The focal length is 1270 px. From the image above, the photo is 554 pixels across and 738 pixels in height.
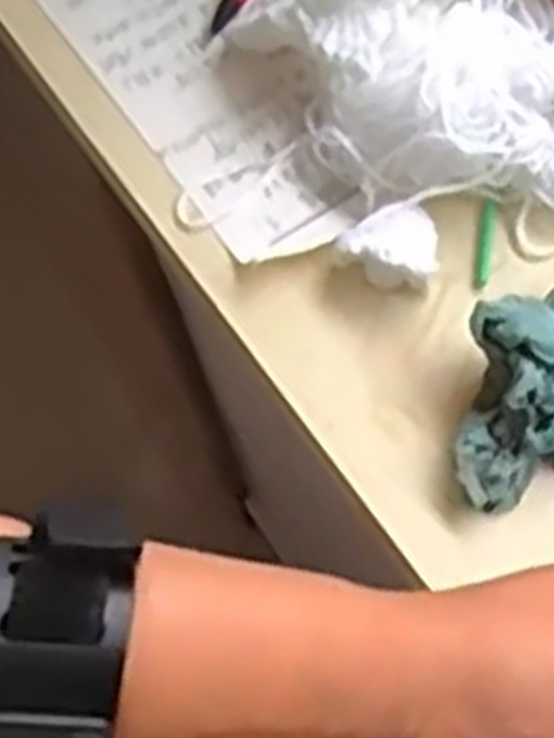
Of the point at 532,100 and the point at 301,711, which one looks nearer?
the point at 301,711

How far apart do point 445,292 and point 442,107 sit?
75 millimetres

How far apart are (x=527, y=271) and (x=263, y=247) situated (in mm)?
108

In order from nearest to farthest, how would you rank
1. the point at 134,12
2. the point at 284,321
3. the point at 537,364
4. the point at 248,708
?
the point at 248,708
the point at 537,364
the point at 284,321
the point at 134,12

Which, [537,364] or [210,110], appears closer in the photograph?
[537,364]

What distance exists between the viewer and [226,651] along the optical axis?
1.024 ft

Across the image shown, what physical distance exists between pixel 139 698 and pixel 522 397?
0.197 m

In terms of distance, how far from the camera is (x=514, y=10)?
0.514 metres

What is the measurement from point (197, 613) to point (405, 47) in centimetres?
28.5

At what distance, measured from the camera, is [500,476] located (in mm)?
460

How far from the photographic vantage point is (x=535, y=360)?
455 millimetres

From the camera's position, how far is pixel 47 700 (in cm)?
30.8

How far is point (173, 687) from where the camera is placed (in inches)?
12.25

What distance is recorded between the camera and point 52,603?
305mm

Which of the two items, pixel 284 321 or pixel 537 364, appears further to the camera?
pixel 284 321

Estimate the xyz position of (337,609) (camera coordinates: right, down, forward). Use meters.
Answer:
(0.015, 0.058, 0.319)

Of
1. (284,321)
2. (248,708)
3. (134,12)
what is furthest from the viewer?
(134,12)

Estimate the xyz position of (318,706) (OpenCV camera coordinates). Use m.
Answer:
(0.010, 0.079, 0.314)

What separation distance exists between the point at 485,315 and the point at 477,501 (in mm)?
67

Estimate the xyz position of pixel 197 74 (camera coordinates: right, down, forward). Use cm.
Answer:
(-3.6, -13.0, 55.5)

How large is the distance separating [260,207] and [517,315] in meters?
0.129

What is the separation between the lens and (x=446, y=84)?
486mm

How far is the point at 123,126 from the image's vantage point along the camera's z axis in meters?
0.552
